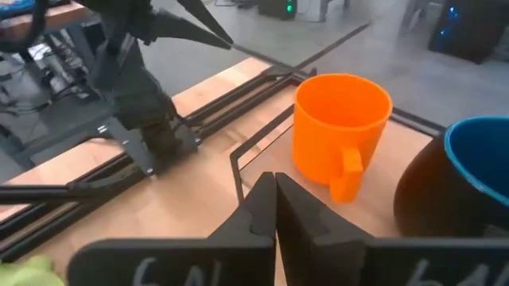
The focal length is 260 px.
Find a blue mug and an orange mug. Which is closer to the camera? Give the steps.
Blue mug: pixel (469, 187), depth: about 14.7 cm
Orange mug: pixel (338, 130), depth: about 21.0 cm
Comparison: 14.7 < 21.0
Answer: blue mug
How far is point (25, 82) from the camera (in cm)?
223.0
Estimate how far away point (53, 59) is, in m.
2.501
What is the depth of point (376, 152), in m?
0.311
